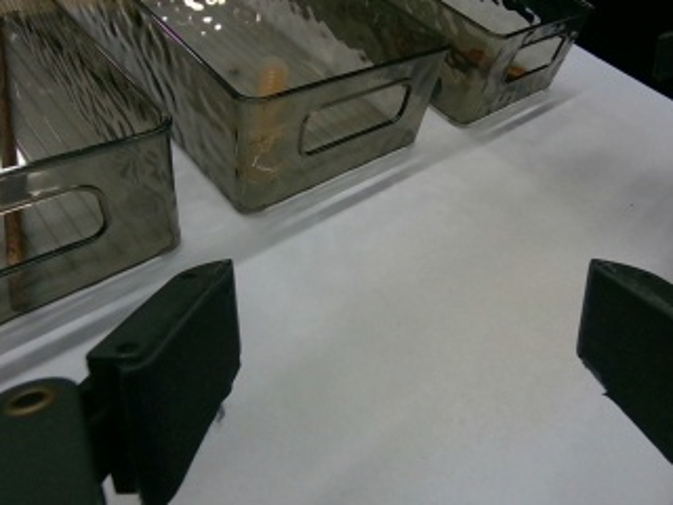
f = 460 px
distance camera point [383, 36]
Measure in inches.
I'd estimate 12.6 in.
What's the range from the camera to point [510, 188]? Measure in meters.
The depth is 0.322 m.
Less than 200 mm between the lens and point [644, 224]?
No.
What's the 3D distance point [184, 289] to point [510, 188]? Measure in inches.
Roughly 11.3 in.
